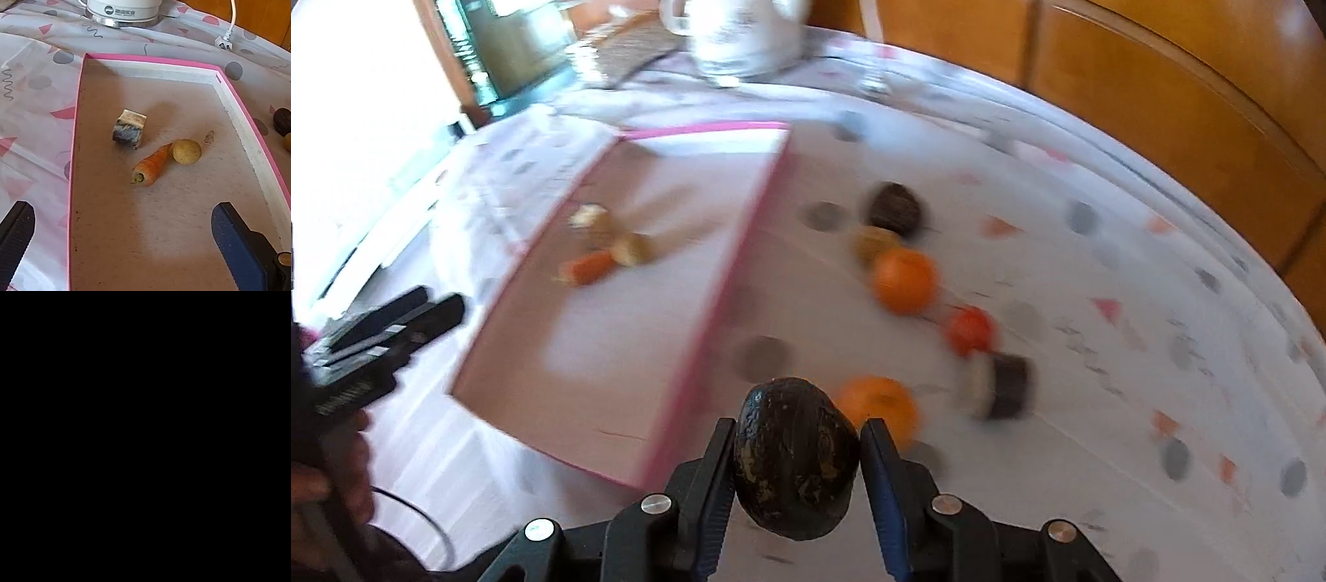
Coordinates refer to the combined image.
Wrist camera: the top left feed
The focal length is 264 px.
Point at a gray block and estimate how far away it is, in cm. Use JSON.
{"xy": [130, 128], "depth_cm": 23.3}
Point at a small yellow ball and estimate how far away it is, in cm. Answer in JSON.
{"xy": [187, 151], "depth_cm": 23.4}
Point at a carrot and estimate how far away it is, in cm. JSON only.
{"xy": [152, 166], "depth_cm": 21.8}
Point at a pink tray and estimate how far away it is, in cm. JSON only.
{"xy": [287, 204], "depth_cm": 19.7}
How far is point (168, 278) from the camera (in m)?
0.17
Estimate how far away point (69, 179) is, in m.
0.19
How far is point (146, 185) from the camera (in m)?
0.22
